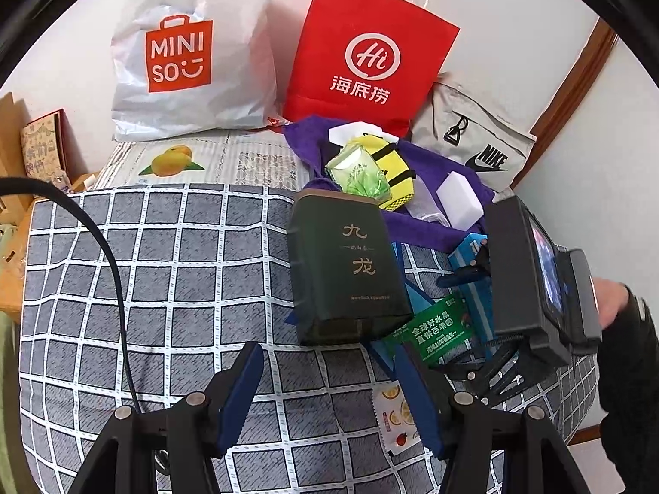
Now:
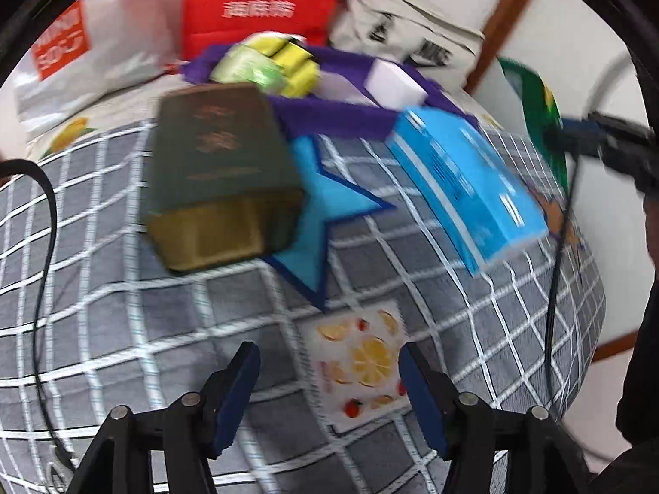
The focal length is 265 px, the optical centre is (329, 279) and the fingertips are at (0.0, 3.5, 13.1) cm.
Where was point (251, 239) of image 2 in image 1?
[357, 329]
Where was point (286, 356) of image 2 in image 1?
[371, 411]
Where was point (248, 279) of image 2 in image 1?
[352, 356]
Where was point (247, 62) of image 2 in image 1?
[361, 165]
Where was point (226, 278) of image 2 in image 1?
[335, 352]
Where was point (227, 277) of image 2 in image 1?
[336, 351]
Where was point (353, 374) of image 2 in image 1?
[402, 418]
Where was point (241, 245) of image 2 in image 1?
[349, 332]
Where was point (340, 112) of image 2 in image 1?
[423, 229]
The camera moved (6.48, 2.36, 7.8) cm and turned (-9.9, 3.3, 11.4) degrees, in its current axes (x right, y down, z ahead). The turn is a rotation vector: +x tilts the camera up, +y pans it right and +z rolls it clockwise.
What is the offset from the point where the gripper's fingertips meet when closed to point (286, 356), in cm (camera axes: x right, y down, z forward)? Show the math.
Match in image 1: (371, 411)
Lens distortion: too large to triangulate
Depth by eye ≈ 13.6 cm
Right of the camera ≈ -2.3 cm
Down from the camera ≈ 4.1 cm
Offset = (right, down, depth) - fingertips = (-2.3, 4.1, 13.6) - (0.0, 3.5, 13.1) = (-2.3, 0.6, 0.5) cm
Between the fingers? maybe
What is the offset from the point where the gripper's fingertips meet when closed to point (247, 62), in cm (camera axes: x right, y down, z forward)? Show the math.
Match in image 1: (361, 165)
Lens distortion: too large to triangulate
Depth by eye ≈ 17.0 cm
Right of the camera ≈ -7.4 cm
Down from the camera ≈ -19.7 cm
Offset = (right, down, depth) - fingertips = (-7.4, -19.7, 17.0) - (0.0, 3.5, 13.1) = (-7.4, -23.2, 3.9) cm
Between the fingers? no
